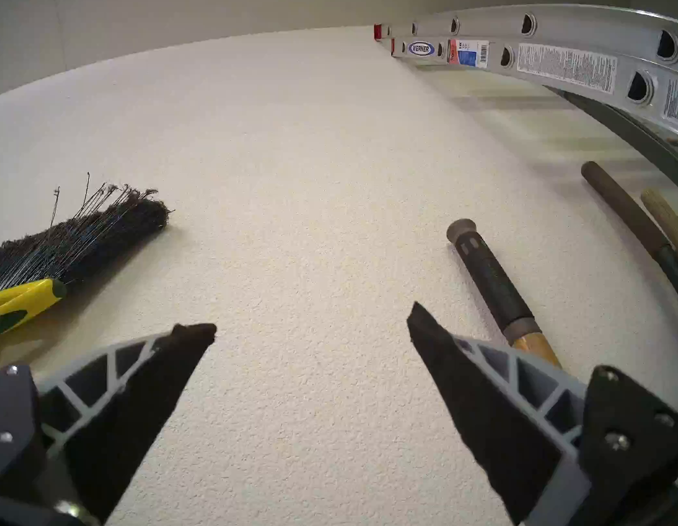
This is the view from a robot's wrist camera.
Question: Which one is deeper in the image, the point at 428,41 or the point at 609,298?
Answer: The point at 428,41

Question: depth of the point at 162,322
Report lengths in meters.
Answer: 0.354 m

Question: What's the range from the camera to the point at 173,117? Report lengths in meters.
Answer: 0.794 m

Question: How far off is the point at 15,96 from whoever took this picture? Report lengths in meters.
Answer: 1.328 m

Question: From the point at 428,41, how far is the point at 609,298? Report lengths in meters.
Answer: 0.848 m

